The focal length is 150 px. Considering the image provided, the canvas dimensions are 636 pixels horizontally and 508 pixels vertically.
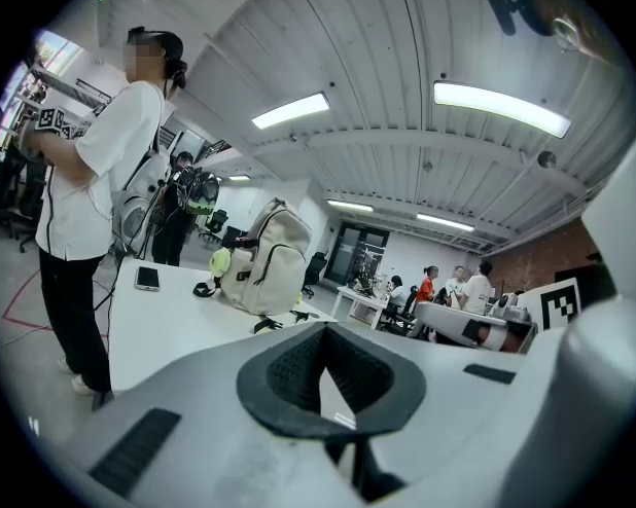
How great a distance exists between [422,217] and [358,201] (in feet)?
5.45

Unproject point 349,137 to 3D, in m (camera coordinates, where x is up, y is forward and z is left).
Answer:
(1.688, 1.888, -0.443)

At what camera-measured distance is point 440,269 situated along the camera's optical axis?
4.05 metres

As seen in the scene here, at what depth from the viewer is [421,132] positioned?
1.37m

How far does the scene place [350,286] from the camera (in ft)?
6.96

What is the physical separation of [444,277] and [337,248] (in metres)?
3.60

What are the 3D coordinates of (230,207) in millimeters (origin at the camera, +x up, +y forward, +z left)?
(1564, 4754, 2985)

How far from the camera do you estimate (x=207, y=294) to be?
48.7 cm

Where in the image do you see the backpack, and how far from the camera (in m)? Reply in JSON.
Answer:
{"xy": [266, 274], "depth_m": 0.528}

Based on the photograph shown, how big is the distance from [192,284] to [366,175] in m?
3.30

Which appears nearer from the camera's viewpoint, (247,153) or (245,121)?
(245,121)

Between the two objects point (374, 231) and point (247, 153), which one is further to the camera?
point (374, 231)

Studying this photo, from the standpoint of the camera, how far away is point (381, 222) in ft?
15.56

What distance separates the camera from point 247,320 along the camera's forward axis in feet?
1.56

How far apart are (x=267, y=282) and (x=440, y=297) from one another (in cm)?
201.0

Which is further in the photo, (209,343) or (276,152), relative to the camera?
(276,152)

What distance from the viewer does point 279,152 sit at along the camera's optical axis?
302.0 centimetres

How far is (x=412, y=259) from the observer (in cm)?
444.3
